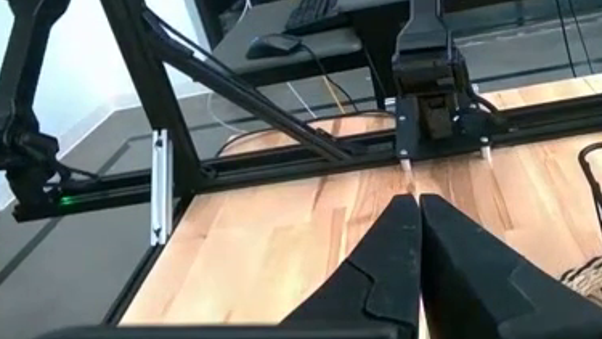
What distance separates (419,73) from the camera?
627 millimetres

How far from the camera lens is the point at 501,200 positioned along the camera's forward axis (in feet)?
1.858

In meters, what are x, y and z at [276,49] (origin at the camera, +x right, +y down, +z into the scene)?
(-0.045, -0.243, 1.049)

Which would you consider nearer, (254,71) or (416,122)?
(416,122)

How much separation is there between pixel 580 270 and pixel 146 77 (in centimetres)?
54.9

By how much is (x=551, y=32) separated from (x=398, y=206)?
3.725 meters

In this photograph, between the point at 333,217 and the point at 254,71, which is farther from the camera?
the point at 254,71

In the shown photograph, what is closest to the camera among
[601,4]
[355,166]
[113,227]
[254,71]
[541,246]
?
[541,246]

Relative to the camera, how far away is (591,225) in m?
0.490

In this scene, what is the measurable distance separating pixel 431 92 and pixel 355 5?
0.396 m

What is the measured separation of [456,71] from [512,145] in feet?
0.419

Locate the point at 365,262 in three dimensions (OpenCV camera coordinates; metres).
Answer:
(0.009, 0.013, 0.074)

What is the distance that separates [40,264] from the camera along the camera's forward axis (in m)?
2.406

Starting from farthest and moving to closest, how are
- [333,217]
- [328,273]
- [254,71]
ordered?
1. [254,71]
2. [333,217]
3. [328,273]

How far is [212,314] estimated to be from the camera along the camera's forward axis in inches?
21.44

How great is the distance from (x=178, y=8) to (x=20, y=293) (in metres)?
2.135

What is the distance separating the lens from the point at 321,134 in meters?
0.721

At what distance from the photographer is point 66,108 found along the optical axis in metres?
3.314

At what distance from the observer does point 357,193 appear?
2.171 ft

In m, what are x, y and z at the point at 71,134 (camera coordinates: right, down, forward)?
(-1.359, -0.222, 3.330)

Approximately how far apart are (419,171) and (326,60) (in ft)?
1.440

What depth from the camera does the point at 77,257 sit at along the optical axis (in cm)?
236.2

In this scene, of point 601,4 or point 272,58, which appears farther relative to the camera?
point 601,4
